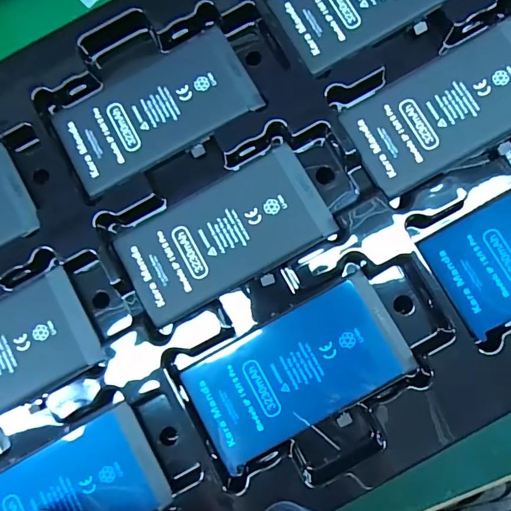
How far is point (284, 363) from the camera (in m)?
0.162
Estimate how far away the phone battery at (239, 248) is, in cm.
17.3
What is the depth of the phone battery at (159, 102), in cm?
18.1
